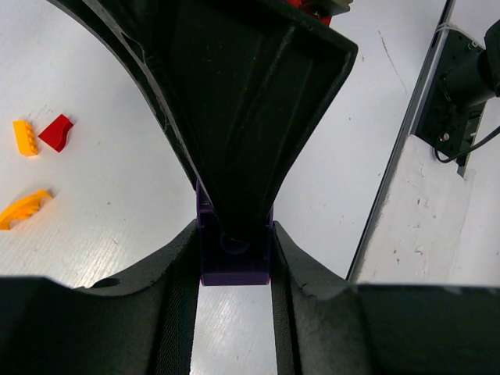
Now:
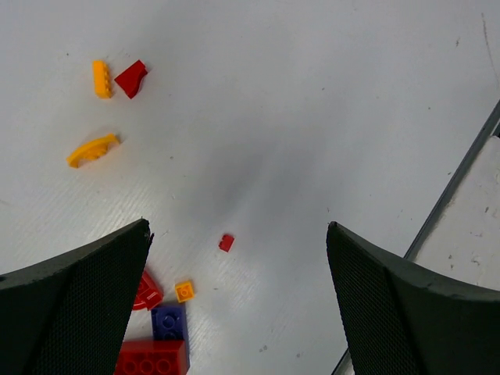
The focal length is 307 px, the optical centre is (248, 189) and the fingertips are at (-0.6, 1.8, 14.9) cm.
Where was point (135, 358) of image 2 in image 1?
out of view
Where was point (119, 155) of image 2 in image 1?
[54, 209]
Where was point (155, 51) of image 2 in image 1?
[78, 103]
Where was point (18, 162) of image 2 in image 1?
out of view
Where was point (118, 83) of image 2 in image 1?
[42, 139]
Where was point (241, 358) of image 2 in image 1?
out of view
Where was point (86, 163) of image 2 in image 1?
[18, 223]
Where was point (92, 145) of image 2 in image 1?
[22, 204]
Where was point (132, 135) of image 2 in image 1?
[65, 188]
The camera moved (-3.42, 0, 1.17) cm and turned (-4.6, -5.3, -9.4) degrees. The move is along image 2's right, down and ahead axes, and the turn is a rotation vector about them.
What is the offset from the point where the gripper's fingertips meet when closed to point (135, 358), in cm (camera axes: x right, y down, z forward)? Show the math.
In image 1: out of view, so can't triangulate
Depth by eye ≈ 27.7 cm
Right of the camera ≈ -10.4 cm
Down from the camera ≈ 15.5 cm
Offset = (right, down, depth) - fingertips = (-10.4, 15.5, 27.7) - (-0.6, 1.8, 14.9) = (-9.8, 13.7, 12.8) cm
If I closed now, would that point be between the fingertips? no
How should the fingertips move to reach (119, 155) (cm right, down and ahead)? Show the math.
In image 1: (54, 209)
Lens distortion: small, but the shift is too small to rely on once the turn is undone
Depth by eye ≈ 30.3 cm
Right of the camera = (x - centre x) · depth / focal length = (119 - 248) · 30.3 / 307 = -12.7 cm
Down from the camera = (y - centre y) · depth / focal length = (155 - 189) · 30.3 / 307 = -3.4 cm
Offset = (right, down, depth) - fingertips = (-12.7, -3.4, 30.3) - (-0.6, 1.8, 14.9) = (-12.1, -5.2, 15.4) cm
If I closed now, would that point be between the fingertips? no
